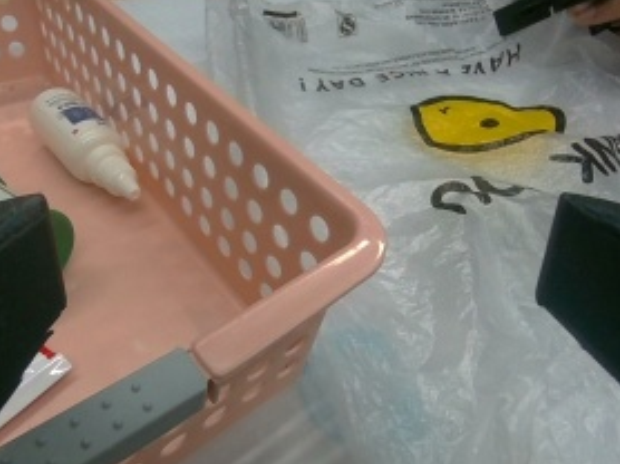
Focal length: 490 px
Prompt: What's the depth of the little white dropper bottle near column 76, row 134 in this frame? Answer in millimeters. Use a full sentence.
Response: Seen from the camera, the little white dropper bottle near column 76, row 134 lies at a depth of 234mm.

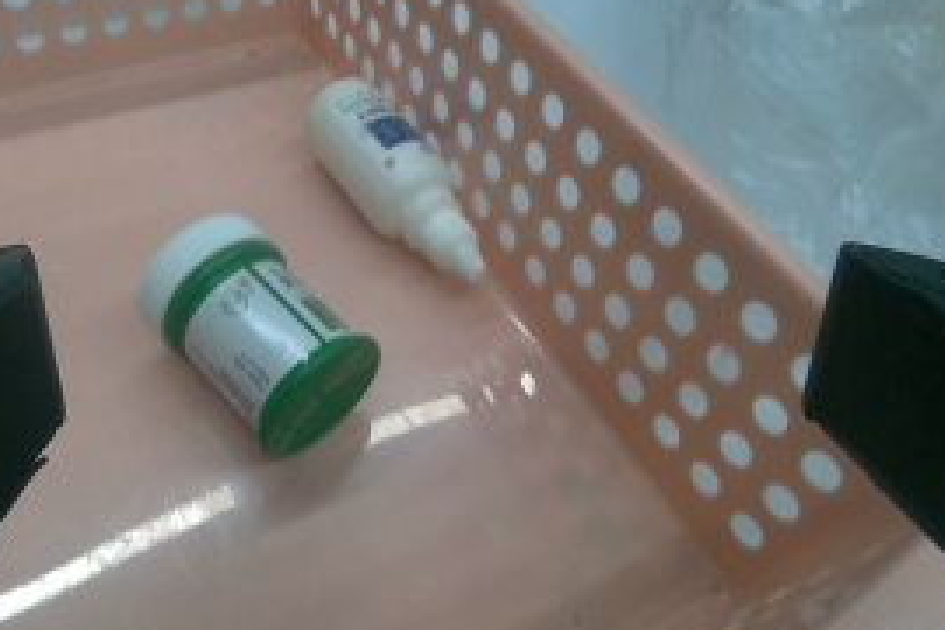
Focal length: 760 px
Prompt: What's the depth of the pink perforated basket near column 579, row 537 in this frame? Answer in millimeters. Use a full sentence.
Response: Seen from the camera, the pink perforated basket near column 579, row 537 lies at a depth of 201mm.

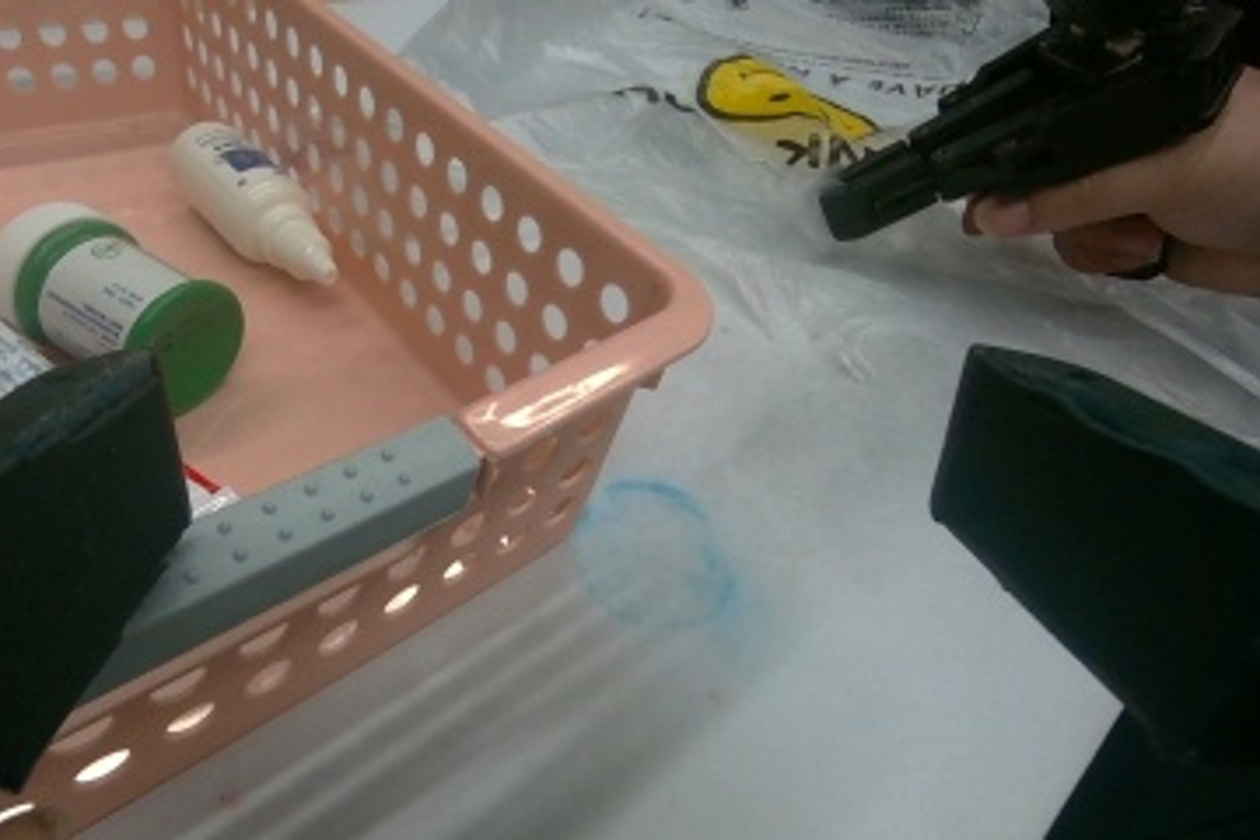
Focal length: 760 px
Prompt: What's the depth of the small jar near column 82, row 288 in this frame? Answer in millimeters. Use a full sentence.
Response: Seen from the camera, the small jar near column 82, row 288 lies at a depth of 192mm.

